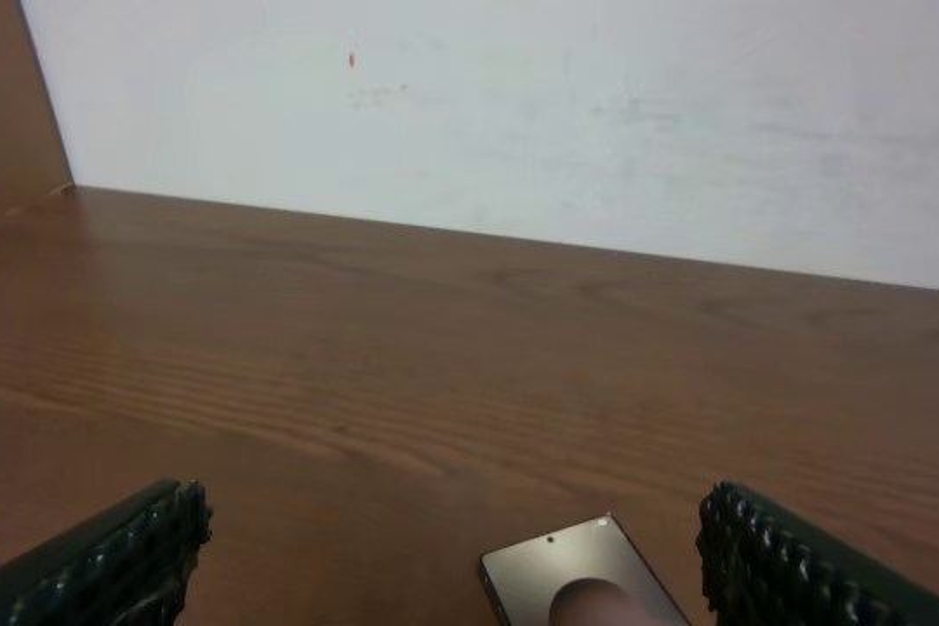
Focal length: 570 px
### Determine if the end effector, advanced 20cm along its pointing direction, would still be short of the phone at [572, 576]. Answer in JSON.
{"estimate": false}

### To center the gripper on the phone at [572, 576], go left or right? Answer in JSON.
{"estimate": "right"}

